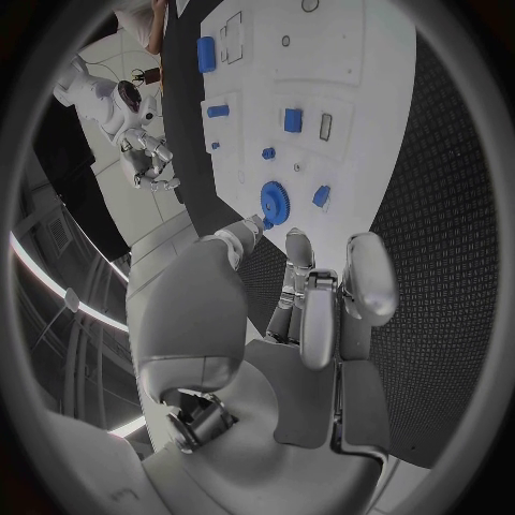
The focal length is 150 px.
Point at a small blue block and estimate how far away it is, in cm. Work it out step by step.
Pixel: (294, 117)
Opposite edges: (293, 109), (293, 132)
Apparent size = 132 - 109 = 23 px
Real size ~ 2.1 cm
Depth = focal length * real size / apparent size = 150 * 2.1 / 23 = 13.7 cm
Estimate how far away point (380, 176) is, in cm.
10.8
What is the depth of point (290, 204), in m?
0.222
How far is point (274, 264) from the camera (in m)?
0.339
